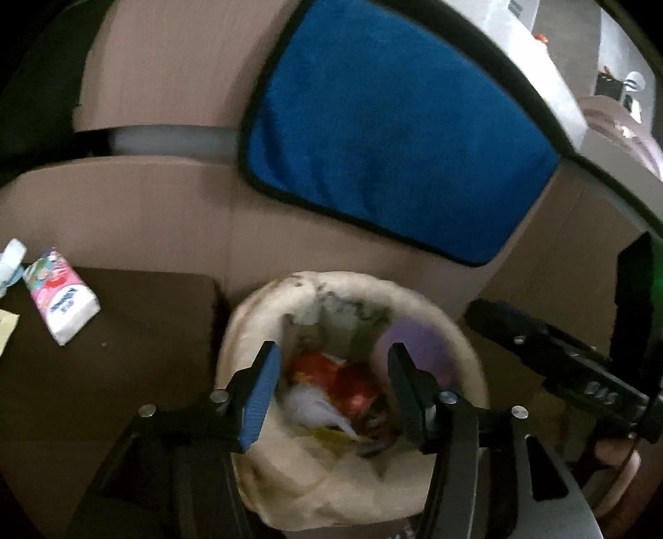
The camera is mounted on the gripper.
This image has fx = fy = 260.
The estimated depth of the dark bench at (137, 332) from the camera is 6.2 inches.
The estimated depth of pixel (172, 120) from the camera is 5.0 inches.
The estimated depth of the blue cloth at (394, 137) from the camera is 6.9 inches.
